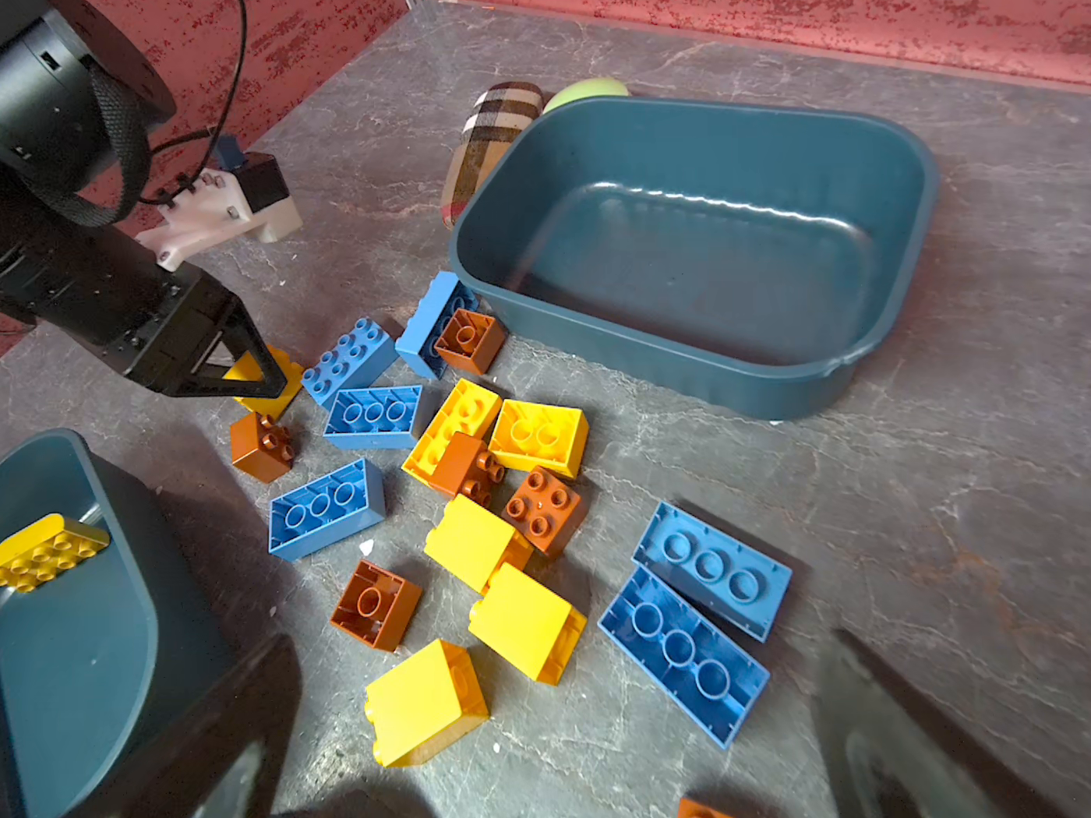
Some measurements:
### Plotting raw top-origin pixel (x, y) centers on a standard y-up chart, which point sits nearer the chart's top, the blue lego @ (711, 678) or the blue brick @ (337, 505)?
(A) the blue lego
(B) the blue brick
(A)

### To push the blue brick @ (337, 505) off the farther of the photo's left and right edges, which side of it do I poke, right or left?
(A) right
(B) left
(B)

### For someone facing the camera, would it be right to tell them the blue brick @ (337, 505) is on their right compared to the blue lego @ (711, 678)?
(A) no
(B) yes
(B)

